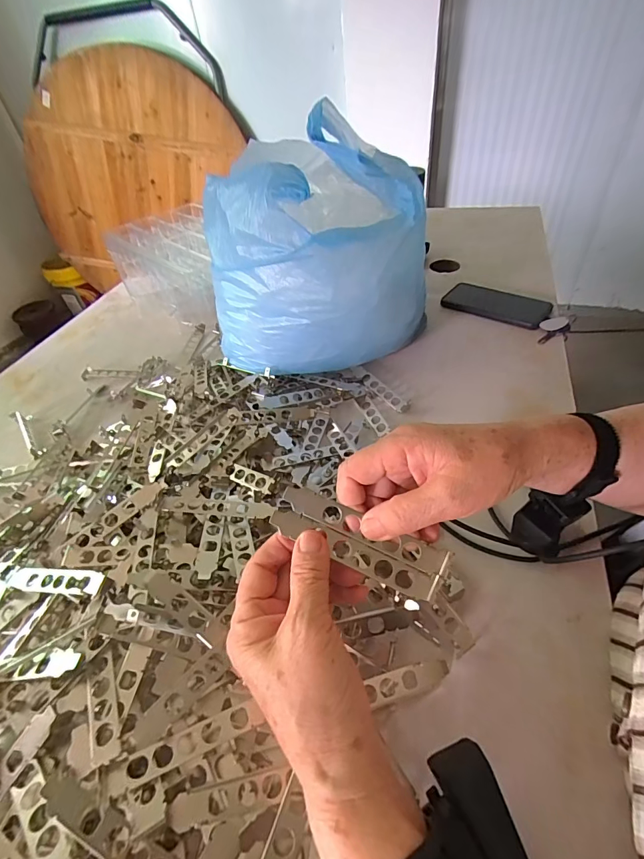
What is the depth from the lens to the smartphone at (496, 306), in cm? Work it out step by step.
Edges: (446, 294), (548, 318)
Real size parallel to the image plane ≈ 17.6 cm
Size in pixels = √((548 - 446)² + (318 - 294)²) = 105 px
Focal length ≈ 400 px
Depth = focal length × real size / size in pixels = 400 × 17.6 / 105 = 67.0 cm
